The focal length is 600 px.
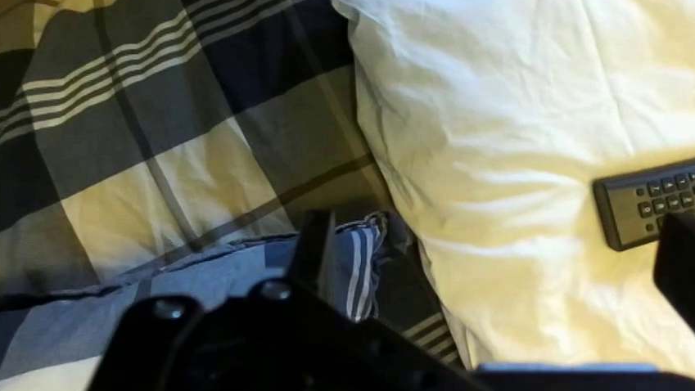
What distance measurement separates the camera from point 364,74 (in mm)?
465

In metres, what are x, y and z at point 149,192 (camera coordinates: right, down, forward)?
(-0.159, -0.003, 0.492)

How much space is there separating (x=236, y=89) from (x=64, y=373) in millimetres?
237

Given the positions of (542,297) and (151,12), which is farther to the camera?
(151,12)

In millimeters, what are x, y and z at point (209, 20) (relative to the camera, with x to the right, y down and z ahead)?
(-112, -143, 490)

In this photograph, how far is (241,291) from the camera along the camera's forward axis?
1.266 feet

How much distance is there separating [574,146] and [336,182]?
0.606 feet

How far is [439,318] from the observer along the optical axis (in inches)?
19.34

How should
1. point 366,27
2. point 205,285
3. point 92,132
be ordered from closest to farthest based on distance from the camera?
1. point 205,285
2. point 366,27
3. point 92,132

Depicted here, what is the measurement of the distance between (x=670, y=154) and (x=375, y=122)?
220 mm

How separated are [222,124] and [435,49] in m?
0.180

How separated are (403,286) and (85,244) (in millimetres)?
257

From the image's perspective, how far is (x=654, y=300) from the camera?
431 mm

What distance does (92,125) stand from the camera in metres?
0.492

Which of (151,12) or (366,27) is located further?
(151,12)

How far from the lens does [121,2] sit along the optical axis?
0.524 metres

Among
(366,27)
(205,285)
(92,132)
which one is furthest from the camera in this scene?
(92,132)

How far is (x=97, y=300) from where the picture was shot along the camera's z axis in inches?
15.84

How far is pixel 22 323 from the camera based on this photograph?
39.6 cm

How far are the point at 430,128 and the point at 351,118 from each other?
75 mm

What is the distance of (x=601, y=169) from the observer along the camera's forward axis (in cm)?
43.1

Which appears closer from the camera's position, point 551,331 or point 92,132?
point 551,331

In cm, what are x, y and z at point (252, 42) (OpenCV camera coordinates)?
(-7.7, -12.4, 48.6)
